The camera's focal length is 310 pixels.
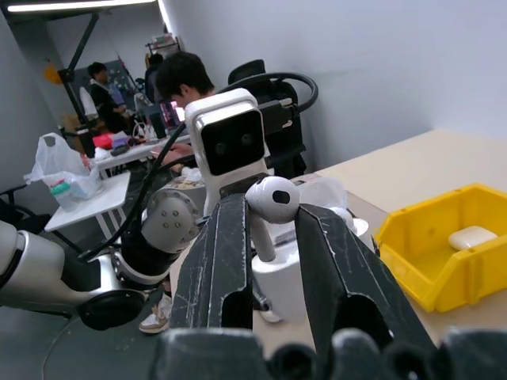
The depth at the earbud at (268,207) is 9.5 centimeters.
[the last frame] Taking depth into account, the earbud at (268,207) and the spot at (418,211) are 35.9 centimeters apart.
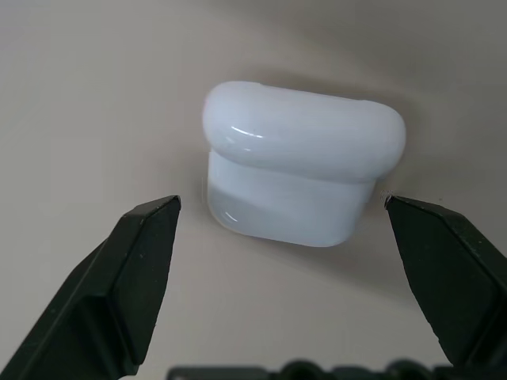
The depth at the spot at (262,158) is 8.1 centimeters.
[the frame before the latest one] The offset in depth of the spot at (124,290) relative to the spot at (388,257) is -5.2 centimeters.
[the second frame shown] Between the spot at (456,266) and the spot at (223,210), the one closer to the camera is the spot at (456,266).
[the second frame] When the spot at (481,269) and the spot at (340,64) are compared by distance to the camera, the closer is the spot at (481,269).
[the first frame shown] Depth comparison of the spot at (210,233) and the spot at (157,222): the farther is the spot at (157,222).
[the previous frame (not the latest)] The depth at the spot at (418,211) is 39.0 centimeters.
